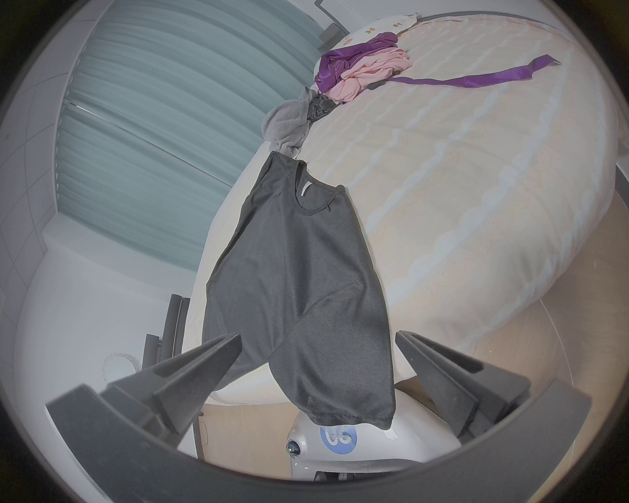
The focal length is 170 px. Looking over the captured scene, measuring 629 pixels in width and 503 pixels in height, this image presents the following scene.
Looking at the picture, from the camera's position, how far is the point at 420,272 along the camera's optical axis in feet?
0.41

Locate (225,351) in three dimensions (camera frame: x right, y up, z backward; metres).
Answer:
(-0.045, -0.052, -0.073)

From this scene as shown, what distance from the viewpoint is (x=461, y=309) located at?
0.314 feet

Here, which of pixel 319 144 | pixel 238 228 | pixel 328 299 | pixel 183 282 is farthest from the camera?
pixel 183 282

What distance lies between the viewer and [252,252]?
380 millimetres

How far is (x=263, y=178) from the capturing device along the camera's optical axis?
1.417 ft

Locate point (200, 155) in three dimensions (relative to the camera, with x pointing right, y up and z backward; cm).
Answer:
(-107.6, 90.9, -128.9)

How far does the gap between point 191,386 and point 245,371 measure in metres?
0.25

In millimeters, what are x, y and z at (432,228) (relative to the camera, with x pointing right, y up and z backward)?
(102, 19, -127)

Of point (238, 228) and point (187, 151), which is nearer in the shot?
point (238, 228)

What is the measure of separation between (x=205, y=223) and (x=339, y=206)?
213.1 centimetres

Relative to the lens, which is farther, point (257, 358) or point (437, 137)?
point (257, 358)

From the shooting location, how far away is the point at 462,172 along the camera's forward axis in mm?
118

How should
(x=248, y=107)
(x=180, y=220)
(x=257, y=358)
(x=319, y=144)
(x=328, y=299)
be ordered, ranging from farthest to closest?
(x=180, y=220) > (x=248, y=107) > (x=319, y=144) > (x=257, y=358) > (x=328, y=299)

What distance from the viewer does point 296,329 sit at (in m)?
0.19

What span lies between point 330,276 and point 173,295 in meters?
2.67

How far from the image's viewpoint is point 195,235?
1932mm

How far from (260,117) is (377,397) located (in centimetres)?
177.3

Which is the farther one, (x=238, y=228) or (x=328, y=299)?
(x=238, y=228)

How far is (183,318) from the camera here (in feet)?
5.93

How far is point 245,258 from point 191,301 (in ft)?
2.86

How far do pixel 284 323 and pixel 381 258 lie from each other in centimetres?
14.7

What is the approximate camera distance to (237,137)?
50.42 inches
